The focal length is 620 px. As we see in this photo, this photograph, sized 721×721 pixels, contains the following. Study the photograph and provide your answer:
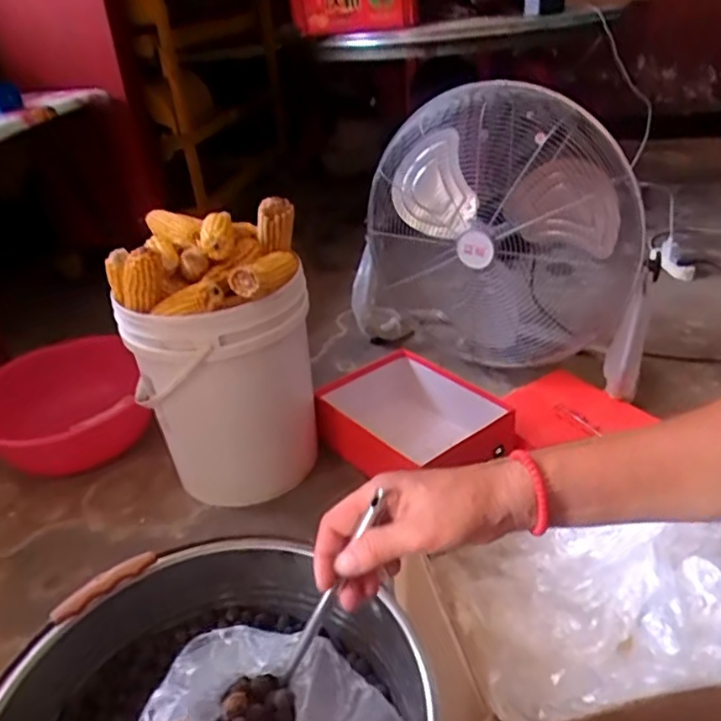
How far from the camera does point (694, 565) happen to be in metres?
0.60

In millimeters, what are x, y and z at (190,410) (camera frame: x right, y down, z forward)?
(-255, 75, 926)

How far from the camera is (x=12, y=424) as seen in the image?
3.945ft

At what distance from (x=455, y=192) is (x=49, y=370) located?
0.88 meters

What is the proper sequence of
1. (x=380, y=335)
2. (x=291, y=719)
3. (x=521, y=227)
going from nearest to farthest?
(x=291, y=719) → (x=521, y=227) → (x=380, y=335)

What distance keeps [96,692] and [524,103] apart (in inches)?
44.03

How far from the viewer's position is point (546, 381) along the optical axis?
118.3 cm

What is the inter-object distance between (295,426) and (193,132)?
41.17 inches

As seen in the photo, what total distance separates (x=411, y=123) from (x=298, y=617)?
898 mm

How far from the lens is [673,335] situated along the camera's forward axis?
1.40 metres

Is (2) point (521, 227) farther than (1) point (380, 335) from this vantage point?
No

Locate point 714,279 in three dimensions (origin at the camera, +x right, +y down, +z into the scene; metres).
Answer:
(0.913, -0.209, 1.596)

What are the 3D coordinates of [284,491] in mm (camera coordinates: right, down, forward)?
(-131, 225, 1064)

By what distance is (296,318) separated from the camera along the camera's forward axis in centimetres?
93.7

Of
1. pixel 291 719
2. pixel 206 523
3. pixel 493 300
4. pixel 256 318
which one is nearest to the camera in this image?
pixel 291 719

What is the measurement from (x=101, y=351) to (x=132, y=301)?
453 mm

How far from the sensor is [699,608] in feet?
1.87

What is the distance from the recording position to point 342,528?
39.4 centimetres

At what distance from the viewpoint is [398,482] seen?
387mm

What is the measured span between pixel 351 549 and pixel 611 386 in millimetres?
898

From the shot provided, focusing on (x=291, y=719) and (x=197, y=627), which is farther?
(x=197, y=627)

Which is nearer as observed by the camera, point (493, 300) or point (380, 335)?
point (493, 300)

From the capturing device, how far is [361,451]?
110.2 cm
